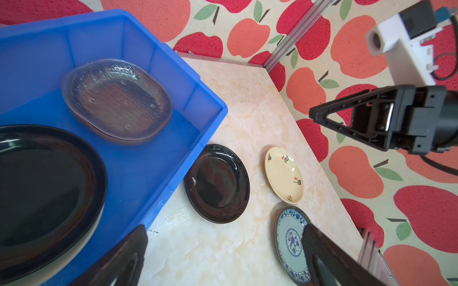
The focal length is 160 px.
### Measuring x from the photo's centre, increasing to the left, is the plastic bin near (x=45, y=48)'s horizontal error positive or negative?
positive

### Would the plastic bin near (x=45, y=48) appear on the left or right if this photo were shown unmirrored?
left

